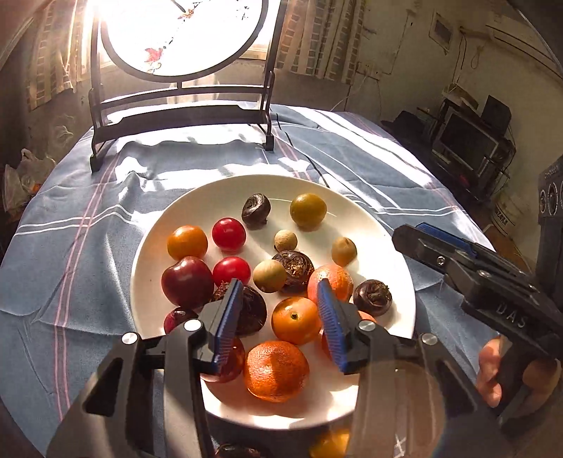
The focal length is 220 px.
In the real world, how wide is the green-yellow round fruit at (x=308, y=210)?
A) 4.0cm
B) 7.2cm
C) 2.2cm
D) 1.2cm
A) 4.0cm

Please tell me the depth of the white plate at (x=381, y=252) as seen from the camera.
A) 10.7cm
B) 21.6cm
B) 21.6cm

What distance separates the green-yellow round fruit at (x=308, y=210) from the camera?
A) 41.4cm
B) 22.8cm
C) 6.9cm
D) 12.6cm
B) 22.8cm

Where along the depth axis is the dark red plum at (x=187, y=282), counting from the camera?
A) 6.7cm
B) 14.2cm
B) 14.2cm

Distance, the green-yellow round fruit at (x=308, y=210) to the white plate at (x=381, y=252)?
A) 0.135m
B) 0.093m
B) 0.093m

